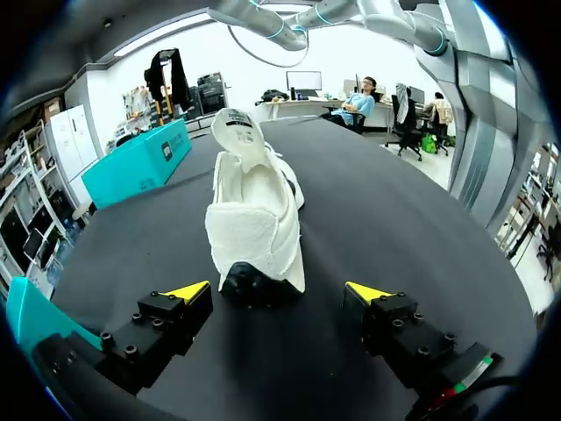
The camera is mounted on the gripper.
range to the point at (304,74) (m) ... 2.4
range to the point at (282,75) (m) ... 2.4
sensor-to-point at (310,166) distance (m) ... 0.4
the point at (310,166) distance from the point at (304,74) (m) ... 3.0
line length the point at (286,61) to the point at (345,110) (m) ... 1.5
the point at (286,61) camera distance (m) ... 2.3
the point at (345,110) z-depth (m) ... 2.0
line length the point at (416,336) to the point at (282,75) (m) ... 3.4
